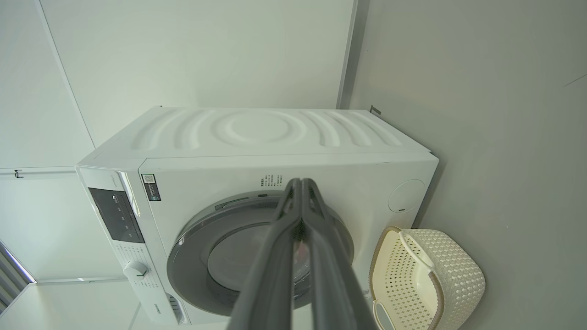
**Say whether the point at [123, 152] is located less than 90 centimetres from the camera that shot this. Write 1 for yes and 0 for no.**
1

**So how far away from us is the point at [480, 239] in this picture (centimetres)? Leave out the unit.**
46.6

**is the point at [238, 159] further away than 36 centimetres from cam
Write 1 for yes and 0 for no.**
1

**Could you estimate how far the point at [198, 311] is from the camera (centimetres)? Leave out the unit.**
67.8

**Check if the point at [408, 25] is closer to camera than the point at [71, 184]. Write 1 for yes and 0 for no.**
1

